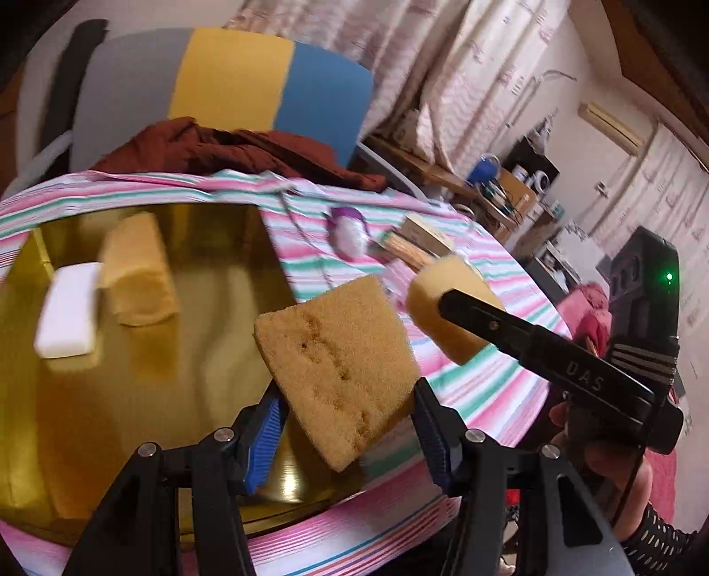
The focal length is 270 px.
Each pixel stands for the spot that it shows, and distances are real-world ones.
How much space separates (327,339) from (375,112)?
1332mm

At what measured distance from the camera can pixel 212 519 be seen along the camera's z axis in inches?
1.66

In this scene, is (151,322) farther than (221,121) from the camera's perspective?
No

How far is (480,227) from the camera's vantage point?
32.27 inches

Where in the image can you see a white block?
[68,309]

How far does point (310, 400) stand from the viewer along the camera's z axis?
10.1 centimetres

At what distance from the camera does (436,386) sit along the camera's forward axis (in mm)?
263

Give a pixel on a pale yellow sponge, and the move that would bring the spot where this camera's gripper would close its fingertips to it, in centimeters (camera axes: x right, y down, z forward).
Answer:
[137,269], offset (-13.5, -6.1, 0.4)

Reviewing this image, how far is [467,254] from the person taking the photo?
57.7 cm

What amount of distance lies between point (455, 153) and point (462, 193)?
0.502 meters

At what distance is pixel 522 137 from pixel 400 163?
1.717 m

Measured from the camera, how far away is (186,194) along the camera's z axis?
318mm

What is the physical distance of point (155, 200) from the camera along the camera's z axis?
0.942 feet

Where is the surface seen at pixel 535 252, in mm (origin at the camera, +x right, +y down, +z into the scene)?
(2042, -628, 2413)

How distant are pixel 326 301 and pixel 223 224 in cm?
20.4

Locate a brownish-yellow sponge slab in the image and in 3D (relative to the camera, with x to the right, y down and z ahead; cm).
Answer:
[337, 367], at (-0.4, 2.4, 10.9)

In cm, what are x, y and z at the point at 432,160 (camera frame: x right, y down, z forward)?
(44.7, -79.3, 123.6)

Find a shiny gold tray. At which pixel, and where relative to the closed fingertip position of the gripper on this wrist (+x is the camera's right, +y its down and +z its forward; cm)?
(133, 420), offset (-14.8, 4.2, 0.2)

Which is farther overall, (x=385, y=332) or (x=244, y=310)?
(x=244, y=310)

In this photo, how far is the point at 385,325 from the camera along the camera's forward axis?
0.121m
